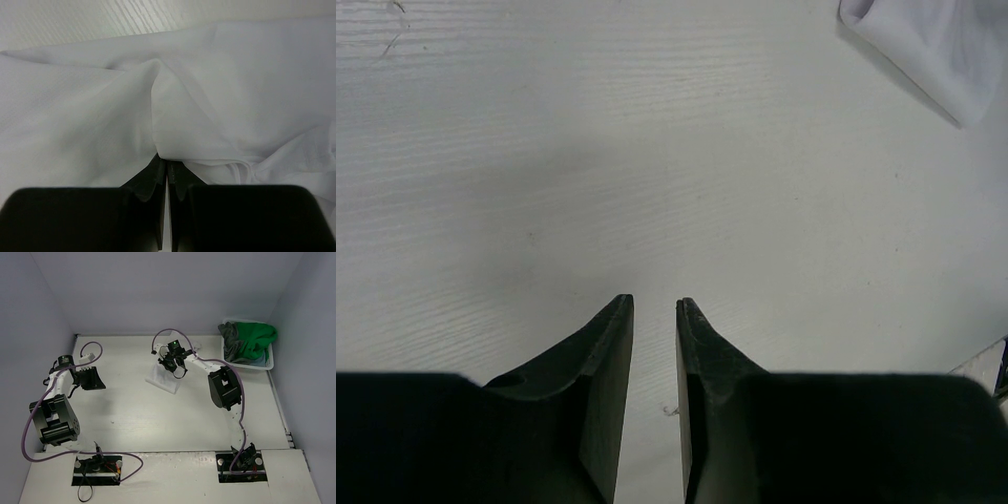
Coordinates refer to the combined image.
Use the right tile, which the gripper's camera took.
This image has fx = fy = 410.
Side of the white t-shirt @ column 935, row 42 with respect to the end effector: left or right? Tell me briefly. The white t-shirt @ column 935, row 42? right.
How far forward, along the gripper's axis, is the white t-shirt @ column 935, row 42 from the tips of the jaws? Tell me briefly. Looks like 8.5 in.
